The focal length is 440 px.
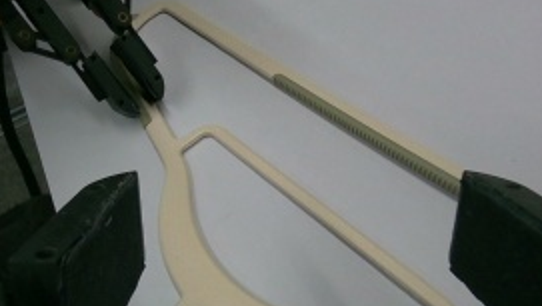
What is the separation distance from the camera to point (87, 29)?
0.320 m

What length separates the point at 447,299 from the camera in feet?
0.529

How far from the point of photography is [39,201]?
1.207 ft

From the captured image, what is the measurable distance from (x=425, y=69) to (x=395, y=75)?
1.7 cm

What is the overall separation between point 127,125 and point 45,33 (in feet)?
0.205

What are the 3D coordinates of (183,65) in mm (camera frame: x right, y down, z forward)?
(-56, -56, 277)

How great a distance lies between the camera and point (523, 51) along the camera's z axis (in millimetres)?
245

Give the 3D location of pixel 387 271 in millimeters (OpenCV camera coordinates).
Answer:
(46, 47, 171)

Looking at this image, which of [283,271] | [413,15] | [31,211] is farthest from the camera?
[31,211]

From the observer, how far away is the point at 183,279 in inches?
7.07

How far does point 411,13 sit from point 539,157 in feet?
0.417

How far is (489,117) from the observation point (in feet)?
0.712

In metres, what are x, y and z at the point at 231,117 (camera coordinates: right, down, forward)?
(-0.022, -0.020, 0.241)

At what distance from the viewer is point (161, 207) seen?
20.5cm

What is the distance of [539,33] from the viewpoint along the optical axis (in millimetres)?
253

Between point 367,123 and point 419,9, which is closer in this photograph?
point 367,123

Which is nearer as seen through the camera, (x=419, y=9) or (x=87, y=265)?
(x=87, y=265)

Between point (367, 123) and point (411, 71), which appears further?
point (411, 71)

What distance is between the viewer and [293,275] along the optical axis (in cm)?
17.6

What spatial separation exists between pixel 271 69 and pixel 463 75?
0.349 feet

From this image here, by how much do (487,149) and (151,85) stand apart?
0.178m

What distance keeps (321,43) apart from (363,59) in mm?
31

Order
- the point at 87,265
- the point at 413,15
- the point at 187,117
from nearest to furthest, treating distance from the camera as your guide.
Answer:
the point at 87,265, the point at 187,117, the point at 413,15
